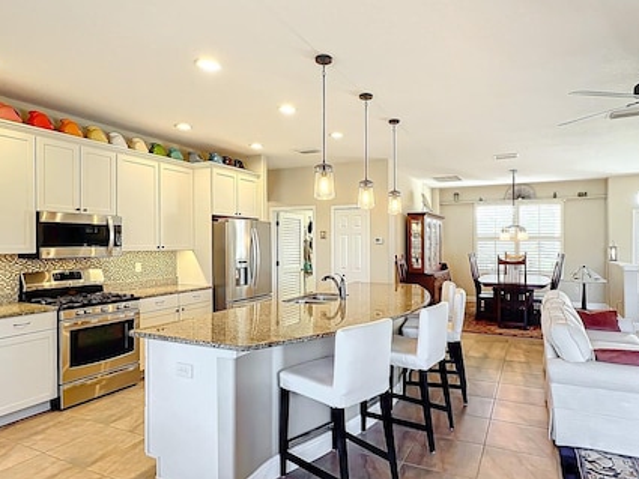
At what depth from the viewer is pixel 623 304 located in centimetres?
636

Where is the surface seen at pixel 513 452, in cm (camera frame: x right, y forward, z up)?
(131, 271, -143)

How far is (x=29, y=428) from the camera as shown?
3339 millimetres

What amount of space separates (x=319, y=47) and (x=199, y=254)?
327cm

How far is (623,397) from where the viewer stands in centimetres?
259

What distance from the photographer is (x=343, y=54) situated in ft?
9.24

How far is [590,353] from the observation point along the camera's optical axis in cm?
278

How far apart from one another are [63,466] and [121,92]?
111 inches

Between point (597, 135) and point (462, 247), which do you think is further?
point (462, 247)

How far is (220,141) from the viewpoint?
532 cm

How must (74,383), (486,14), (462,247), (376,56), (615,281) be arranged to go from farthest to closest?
(462,247) → (615,281) → (74,383) → (376,56) → (486,14)

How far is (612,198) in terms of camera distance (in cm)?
763

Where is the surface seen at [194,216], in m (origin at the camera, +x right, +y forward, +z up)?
(-1.52, 5.30, 0.28)

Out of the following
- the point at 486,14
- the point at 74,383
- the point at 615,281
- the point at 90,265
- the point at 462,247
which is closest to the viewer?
the point at 486,14

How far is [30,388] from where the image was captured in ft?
11.4

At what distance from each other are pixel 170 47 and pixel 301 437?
2630 millimetres

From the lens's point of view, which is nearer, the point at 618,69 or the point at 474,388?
the point at 618,69

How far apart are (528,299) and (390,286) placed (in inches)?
123

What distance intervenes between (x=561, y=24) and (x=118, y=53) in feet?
9.15

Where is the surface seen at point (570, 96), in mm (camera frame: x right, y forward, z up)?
(2184, 3463, 1238)

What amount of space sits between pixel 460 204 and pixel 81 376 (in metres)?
8.04

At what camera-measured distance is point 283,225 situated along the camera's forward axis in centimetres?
740

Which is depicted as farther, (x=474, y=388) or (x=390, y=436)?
(x=474, y=388)
